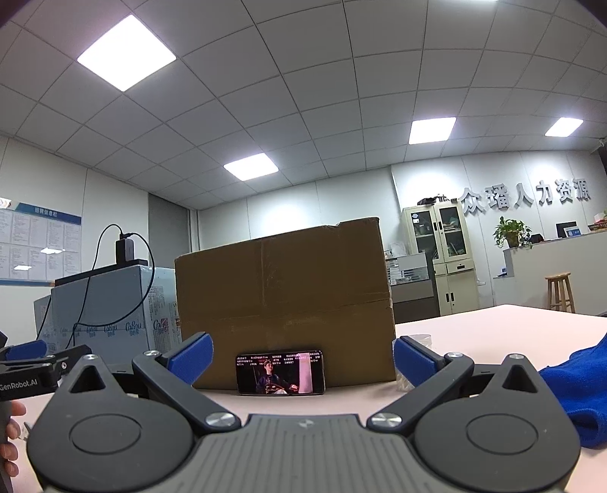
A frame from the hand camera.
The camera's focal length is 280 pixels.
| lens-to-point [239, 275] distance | 0.55 m. |
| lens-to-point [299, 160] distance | 3.57 m. |
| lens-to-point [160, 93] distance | 1.74 m. |
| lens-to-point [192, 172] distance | 3.35 m. |
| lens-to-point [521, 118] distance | 2.48 m. |
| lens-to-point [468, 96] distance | 2.21 m. |
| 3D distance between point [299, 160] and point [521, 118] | 3.15 m. |
